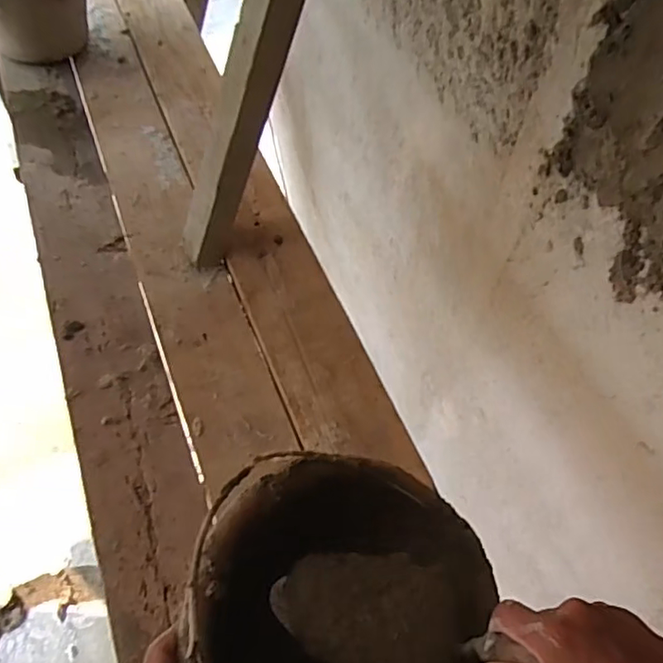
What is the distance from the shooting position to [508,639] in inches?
14.05

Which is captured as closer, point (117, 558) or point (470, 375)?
point (117, 558)

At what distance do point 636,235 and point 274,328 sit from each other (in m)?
0.453

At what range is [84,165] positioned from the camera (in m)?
0.949

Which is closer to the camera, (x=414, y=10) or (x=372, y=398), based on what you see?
(x=372, y=398)

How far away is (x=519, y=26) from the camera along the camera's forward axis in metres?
0.765

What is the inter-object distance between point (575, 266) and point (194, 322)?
20.50 inches

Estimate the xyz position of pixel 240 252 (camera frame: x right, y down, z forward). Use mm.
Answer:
(-125, -106, 826)

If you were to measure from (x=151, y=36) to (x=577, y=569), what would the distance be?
1285mm

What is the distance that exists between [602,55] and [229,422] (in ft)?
1.901

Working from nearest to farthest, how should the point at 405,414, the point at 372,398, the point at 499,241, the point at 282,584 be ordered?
the point at 282,584 < the point at 372,398 < the point at 499,241 < the point at 405,414

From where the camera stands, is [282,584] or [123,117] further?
[123,117]

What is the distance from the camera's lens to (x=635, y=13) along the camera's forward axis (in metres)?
0.585

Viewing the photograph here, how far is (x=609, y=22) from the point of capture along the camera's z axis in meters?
0.613

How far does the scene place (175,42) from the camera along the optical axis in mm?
1116

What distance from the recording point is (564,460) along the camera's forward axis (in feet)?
3.277

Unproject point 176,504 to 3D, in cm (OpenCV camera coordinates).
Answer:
(-16.9, 19.1, 63.5)

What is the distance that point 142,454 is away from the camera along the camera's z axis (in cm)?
66.1

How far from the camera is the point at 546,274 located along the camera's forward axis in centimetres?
85.6

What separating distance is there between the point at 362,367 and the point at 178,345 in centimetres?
23.7

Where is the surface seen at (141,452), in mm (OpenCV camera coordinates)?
(-213, 139, 663)

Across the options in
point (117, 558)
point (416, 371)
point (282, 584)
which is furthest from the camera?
point (416, 371)

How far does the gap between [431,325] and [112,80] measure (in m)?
0.789
